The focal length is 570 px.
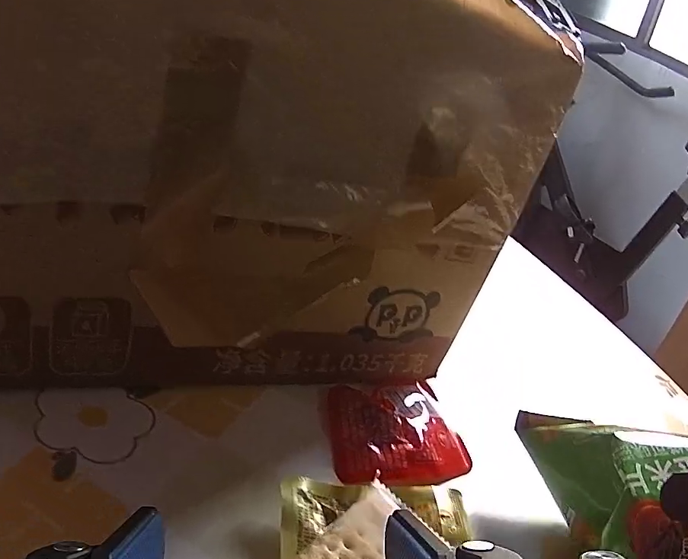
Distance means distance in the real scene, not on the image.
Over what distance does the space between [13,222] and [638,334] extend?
1.584 m

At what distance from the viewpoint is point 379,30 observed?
0.209 m

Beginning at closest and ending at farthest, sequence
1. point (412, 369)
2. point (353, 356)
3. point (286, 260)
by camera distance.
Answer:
point (286, 260), point (353, 356), point (412, 369)

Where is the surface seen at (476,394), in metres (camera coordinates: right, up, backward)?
(0.086, -0.071, -0.356)

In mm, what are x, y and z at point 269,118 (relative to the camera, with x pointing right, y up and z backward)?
(-27, 62, -212)

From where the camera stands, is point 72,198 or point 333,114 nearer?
point 72,198

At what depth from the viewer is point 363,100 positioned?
0.736 ft

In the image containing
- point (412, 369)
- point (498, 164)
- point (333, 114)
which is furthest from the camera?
point (412, 369)

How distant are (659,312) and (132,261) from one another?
4.960 feet

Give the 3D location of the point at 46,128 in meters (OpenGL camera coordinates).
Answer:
(-0.101, 0.058, -0.177)

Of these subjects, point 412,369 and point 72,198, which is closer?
point 72,198

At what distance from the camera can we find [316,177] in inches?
9.21

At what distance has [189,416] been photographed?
0.831 feet

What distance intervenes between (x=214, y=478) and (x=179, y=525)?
0.030 m

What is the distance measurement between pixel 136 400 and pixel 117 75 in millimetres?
150

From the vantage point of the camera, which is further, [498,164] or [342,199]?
[498,164]

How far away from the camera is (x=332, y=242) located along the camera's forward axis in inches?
9.92

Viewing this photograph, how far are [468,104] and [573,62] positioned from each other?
2.78 inches

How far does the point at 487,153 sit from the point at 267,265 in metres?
0.119

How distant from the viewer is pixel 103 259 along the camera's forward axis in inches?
8.38

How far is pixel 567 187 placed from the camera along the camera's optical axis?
5.098 feet

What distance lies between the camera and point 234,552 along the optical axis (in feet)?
0.645

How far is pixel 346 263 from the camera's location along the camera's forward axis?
0.866 feet
